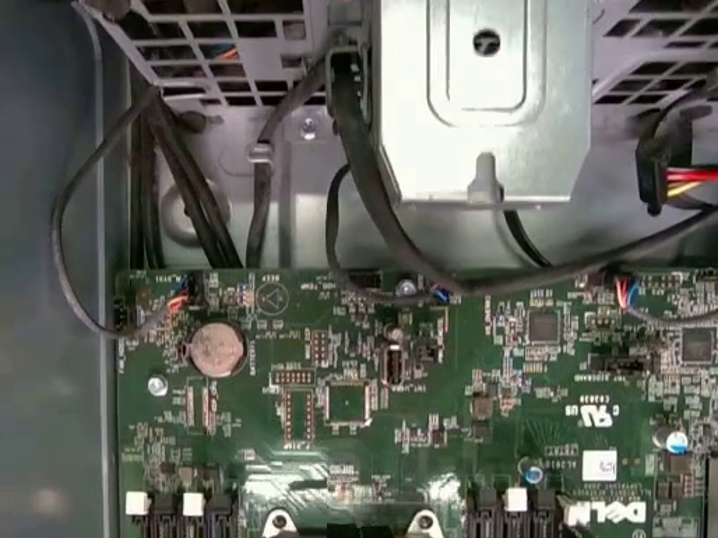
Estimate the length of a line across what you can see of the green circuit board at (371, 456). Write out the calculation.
Actual span ≈ 22.5 cm
Opposite edges: (120, 451), (706, 464)
Span in the image = √((706 − 120)² + (464 − 451)²) = 586 px
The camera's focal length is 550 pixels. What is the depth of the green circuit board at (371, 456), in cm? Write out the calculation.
Depth = focal length × actual span ÷ span in the image = 550 × 22.5 ÷ 586 = 21.1 cm
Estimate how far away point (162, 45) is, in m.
0.163
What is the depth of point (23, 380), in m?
0.155
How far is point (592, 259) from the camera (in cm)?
19.8
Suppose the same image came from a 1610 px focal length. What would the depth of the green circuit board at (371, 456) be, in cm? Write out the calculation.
Depth = focal length × actual span ÷ span in the image = 1610 × 22.5 ÷ 586 = 61.8 cm
